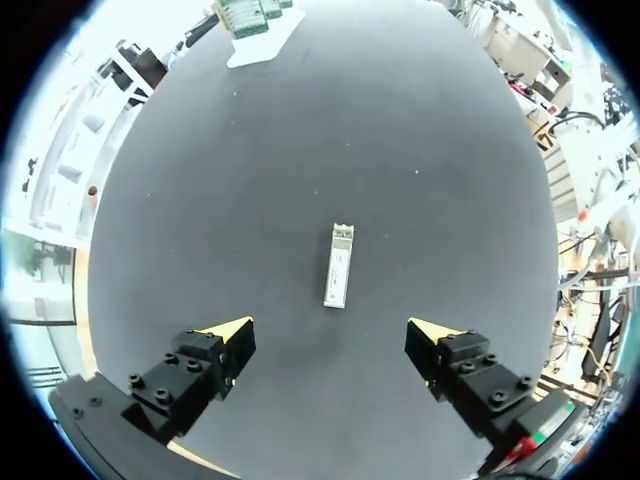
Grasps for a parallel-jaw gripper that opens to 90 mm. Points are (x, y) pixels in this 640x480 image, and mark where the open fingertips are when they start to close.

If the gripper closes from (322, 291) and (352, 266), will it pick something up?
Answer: No

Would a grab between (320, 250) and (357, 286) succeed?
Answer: No

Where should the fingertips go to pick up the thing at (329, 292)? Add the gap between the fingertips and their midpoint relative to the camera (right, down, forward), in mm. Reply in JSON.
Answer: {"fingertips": [[313, 263], [364, 269]], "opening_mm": 35, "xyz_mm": [6, 15, 143]}

